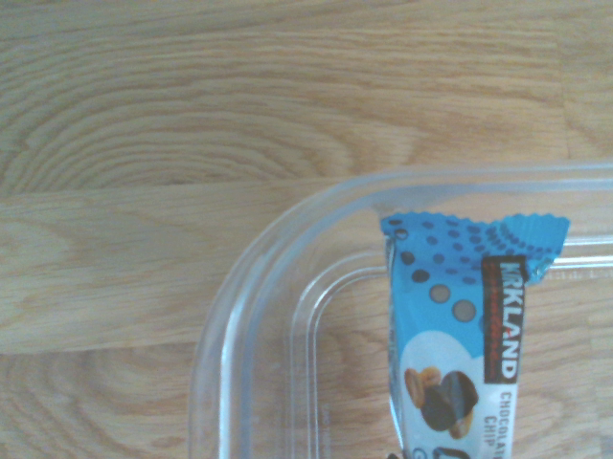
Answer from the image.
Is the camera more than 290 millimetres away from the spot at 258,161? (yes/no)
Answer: No.
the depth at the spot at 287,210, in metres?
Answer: About 0.190 metres.
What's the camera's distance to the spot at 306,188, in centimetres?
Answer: About 19.1 centimetres.
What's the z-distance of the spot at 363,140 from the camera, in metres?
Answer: About 0.193 metres.
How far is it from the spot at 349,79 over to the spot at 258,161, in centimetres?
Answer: About 4.1 centimetres.
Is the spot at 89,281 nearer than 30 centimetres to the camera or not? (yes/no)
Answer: Yes.
